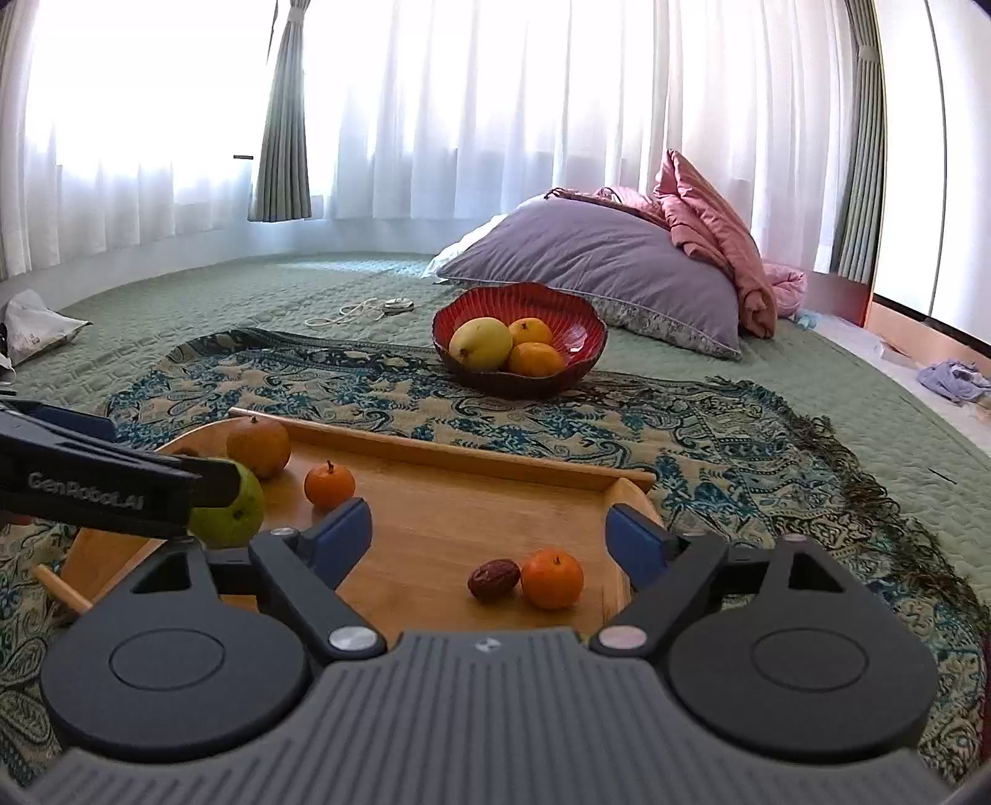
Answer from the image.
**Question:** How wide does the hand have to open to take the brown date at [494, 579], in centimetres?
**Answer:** It measures about 3.0 cm.

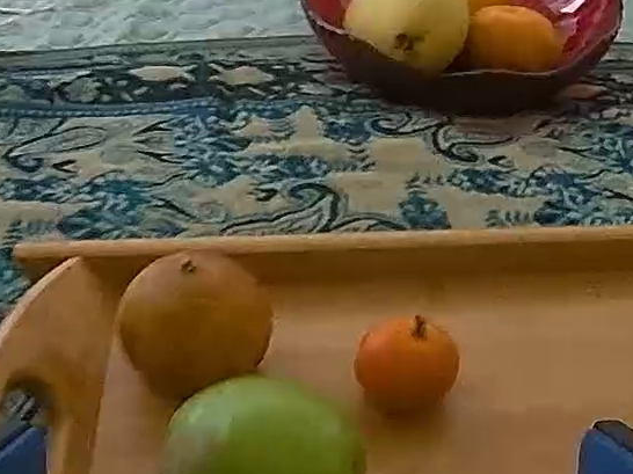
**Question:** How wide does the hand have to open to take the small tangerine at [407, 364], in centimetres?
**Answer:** It measures about 3.5 cm.

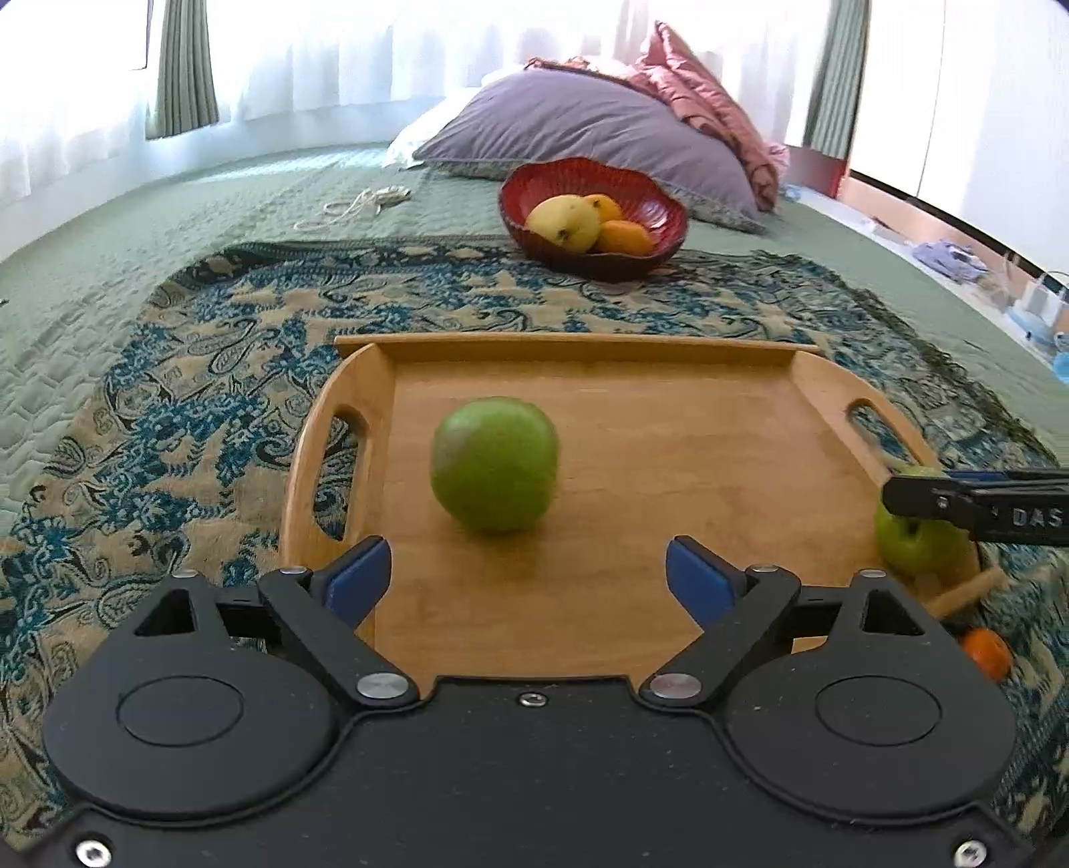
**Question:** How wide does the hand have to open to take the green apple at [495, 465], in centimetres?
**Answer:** It measures about 5.2 cm.

